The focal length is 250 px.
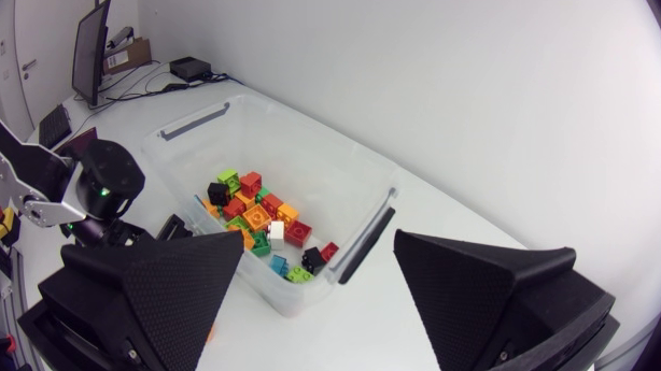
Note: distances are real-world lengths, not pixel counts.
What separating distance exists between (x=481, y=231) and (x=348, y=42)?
1.729ft

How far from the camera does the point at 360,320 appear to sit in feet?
0.981

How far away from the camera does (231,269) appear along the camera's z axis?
0.293 ft

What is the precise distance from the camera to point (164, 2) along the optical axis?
0.970m

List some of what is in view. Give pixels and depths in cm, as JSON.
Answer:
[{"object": "bricks", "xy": [261, 212], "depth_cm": 36.2}, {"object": "container", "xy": [299, 154], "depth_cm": 33.4}]

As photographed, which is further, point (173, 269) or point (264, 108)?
point (264, 108)

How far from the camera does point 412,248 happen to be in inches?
3.47

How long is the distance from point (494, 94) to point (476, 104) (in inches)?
1.84

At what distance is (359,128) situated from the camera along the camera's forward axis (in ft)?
2.030

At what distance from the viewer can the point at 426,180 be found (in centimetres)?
56.4

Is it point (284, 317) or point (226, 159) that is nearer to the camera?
point (284, 317)

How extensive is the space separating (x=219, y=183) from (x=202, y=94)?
550 mm

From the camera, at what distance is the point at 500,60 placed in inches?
12.92

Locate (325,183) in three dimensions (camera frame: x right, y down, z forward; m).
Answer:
(-0.006, -0.003, 0.330)

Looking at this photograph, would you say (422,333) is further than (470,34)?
No

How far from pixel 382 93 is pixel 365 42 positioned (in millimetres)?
126

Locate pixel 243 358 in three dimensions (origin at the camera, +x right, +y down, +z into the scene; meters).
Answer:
(-0.105, 0.218, 0.235)

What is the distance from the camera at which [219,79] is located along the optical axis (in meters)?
0.820
